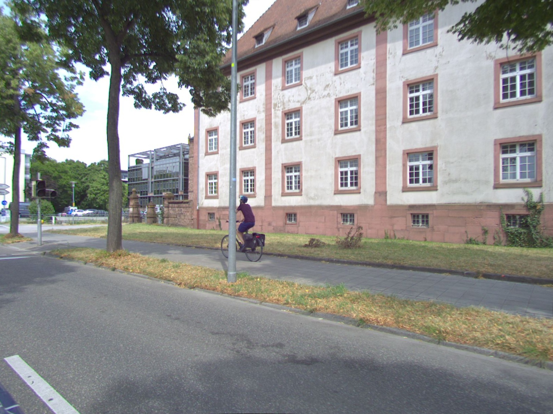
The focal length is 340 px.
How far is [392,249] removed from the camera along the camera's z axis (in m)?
11.0

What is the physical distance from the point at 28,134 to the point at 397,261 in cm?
2111

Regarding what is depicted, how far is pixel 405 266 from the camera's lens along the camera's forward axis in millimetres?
8438

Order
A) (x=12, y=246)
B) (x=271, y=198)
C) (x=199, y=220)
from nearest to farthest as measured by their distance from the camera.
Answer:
(x=12, y=246) < (x=271, y=198) < (x=199, y=220)

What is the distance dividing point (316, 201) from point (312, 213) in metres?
0.71

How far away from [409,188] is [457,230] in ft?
9.09

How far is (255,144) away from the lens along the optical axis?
76.4 feet

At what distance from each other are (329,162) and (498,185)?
8131 mm

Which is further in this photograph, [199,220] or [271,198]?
[199,220]

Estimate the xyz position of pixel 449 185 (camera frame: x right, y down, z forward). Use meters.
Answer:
(7.81, -0.98, 16.10)

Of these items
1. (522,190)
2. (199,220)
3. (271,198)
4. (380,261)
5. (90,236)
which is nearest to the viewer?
(380,261)

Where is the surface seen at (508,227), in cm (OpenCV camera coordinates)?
(948, 80, 1470)

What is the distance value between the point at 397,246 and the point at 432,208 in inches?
220

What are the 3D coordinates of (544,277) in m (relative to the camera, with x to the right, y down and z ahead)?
(5.12, 1.32, 6.90)

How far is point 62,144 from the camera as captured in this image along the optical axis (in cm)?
2088

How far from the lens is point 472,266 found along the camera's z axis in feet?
25.7

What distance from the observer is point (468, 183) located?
51.2 ft

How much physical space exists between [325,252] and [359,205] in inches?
347

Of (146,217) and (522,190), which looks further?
(146,217)

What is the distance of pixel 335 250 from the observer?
11.0 meters

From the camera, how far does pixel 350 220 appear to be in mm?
19224

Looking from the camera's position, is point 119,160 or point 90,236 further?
point 90,236

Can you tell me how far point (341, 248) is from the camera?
11.8 meters
